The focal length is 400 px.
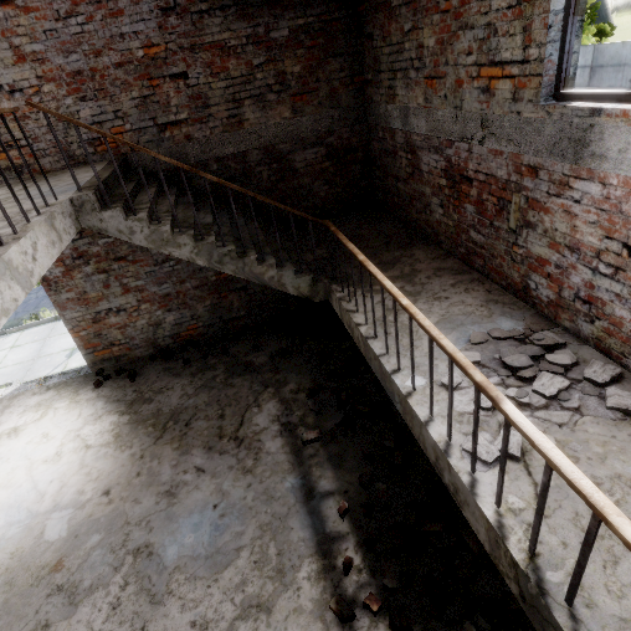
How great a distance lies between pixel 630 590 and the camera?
202 centimetres

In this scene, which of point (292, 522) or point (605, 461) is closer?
point (605, 461)

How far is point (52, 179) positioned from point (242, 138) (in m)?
2.70

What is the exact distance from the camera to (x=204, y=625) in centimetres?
373

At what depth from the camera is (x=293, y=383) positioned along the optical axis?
246 inches

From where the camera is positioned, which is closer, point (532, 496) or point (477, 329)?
point (532, 496)

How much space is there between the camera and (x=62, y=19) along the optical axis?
474 cm

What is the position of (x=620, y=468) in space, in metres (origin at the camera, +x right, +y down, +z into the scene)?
(1.82, 0.91, 2.51)

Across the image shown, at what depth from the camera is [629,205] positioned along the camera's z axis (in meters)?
2.70

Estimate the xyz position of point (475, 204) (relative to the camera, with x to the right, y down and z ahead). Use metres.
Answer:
(1.71, -1.21, 4.30)

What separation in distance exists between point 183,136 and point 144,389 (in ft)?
13.6

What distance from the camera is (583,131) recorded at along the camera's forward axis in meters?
2.84

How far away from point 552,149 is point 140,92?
5.19m

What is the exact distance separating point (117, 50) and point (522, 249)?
18.3 feet

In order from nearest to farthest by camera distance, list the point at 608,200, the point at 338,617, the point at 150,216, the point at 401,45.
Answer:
the point at 608,200 < the point at 338,617 < the point at 150,216 < the point at 401,45

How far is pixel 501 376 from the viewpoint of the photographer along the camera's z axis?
324 centimetres

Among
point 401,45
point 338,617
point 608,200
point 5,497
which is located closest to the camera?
point 608,200

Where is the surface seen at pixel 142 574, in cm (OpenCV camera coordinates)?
(-180, 267, 418)

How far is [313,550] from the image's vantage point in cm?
414

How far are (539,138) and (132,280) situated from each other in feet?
20.0

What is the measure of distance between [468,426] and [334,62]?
551 cm

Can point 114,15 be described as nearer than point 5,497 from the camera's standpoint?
Yes

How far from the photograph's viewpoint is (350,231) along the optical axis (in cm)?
628
